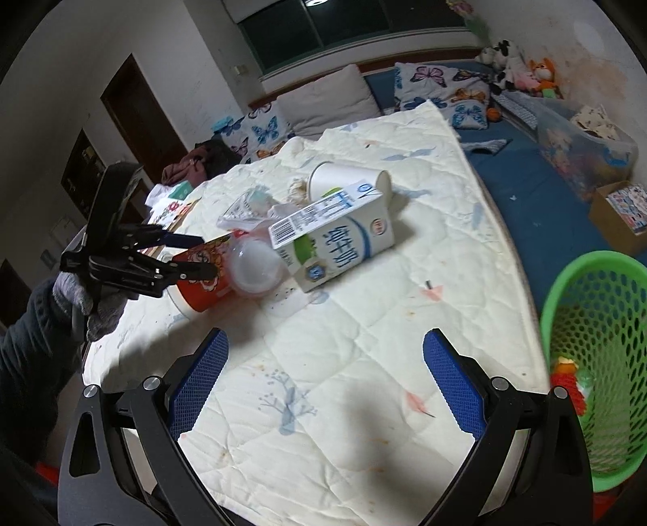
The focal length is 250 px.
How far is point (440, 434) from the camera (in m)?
0.121
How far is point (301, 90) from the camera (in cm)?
134.9
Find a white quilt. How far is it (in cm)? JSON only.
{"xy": [326, 421], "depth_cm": 15.6}
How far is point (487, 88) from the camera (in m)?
0.953
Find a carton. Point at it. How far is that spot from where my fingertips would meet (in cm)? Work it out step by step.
Where the fingertips would meet: at (327, 330), depth ≈ 12.9 cm
Carton: at (326, 238), depth ≈ 21.8 cm
Ahead = object depth - fingertip depth = 21.8 - 12.9 = 8.9 cm
Right of the fingertips ≈ 0.0 cm
Down from the fingertips ≈ -5.7 cm
Total distance = √(ahead² + right² + down²) = √(8.9² + 0.0² + (-5.7)²) = 10.6 cm
